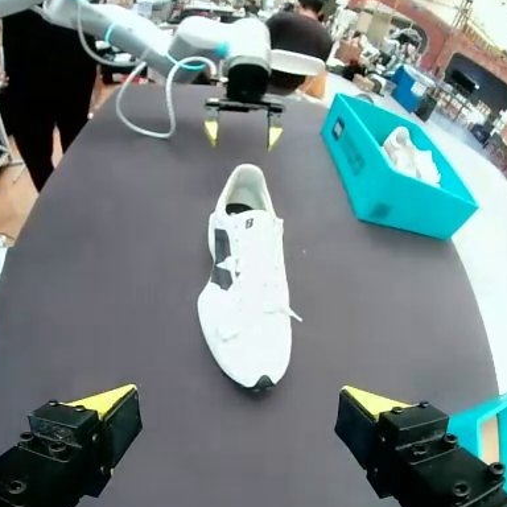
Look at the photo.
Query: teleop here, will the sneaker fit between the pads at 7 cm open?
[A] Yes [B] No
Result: [B] No
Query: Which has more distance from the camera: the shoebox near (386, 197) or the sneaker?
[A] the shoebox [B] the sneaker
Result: [A] the shoebox
